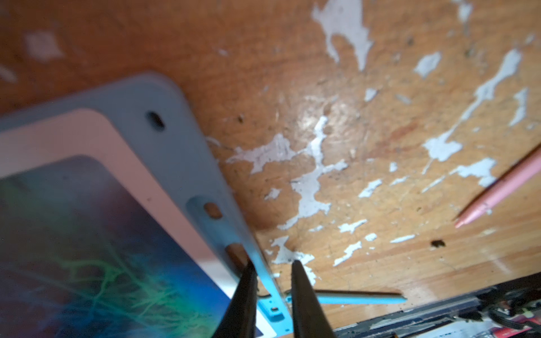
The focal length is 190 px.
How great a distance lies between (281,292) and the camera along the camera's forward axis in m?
0.12

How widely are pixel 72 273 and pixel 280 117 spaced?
9.1 centimetres

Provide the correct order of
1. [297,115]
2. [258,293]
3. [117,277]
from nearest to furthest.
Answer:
1. [297,115]
2. [117,277]
3. [258,293]

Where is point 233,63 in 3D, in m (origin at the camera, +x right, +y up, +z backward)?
(-0.009, 0.021, -0.043)

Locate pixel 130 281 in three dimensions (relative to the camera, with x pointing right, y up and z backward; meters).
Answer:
(-0.058, -0.045, -0.077)

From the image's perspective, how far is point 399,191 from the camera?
0.08 metres

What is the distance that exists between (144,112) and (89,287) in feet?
0.26

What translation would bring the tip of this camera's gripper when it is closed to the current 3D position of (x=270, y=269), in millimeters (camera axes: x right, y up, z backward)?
(-1, 0, -2)

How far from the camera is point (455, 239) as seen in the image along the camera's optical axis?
115 mm

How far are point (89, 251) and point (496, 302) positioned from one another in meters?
0.39

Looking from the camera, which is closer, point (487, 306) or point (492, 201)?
point (492, 201)

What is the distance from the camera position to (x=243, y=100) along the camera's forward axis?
4.8cm

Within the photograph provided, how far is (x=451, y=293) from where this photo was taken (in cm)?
18.3

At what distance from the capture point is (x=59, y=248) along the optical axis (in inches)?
2.40

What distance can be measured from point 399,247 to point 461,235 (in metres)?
0.04

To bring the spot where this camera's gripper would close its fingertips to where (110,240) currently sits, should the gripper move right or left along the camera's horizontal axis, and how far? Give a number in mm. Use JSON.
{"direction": "left", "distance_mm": 54}

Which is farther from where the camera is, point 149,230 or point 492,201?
point 492,201

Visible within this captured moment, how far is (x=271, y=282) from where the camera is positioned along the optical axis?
10.1cm

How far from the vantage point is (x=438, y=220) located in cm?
9.8

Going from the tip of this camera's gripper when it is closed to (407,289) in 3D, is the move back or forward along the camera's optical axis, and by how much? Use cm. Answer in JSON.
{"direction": "forward", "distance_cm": 5.7}

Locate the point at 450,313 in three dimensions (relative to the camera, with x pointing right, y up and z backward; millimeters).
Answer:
(216, -171, -229)

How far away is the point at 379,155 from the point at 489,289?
0.940 ft

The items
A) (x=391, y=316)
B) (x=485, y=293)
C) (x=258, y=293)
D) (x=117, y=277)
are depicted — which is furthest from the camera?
(x=485, y=293)

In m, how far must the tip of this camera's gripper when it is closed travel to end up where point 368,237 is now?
0.05

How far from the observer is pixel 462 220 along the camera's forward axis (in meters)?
0.10

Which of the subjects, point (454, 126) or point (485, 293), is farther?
point (485, 293)

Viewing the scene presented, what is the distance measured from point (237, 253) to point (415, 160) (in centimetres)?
7.9
